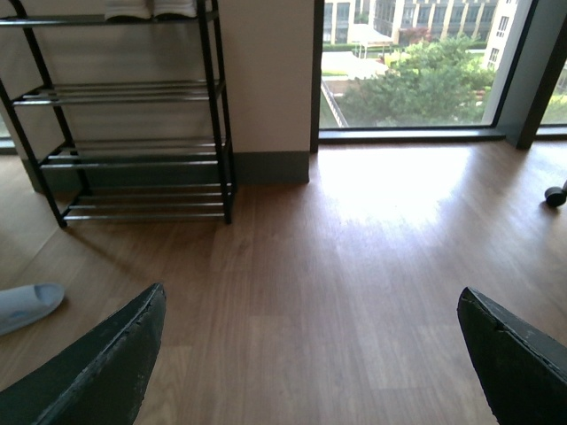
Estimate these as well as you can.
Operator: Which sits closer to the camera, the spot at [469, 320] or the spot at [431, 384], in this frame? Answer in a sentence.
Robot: Looking at the spot at [469, 320] and the spot at [431, 384], what sits nearer the lens is the spot at [469, 320].
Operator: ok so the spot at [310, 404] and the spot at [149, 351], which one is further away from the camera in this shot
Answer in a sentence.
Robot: Comparing the spot at [310, 404] with the spot at [149, 351], the object at greater depth is the spot at [310, 404].
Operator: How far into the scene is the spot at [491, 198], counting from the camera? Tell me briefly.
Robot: The depth at the spot at [491, 198] is 45.3 inches.
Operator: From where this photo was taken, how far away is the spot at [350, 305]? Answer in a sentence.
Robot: The estimated depth of the spot at [350, 305] from the camera is 30.6 inches.
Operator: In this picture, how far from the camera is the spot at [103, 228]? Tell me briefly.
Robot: The depth of the spot at [103, 228] is 40.1 inches.
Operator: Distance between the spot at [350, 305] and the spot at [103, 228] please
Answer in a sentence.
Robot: Taking depth into account, the spot at [350, 305] and the spot at [103, 228] are 28.8 inches apart.
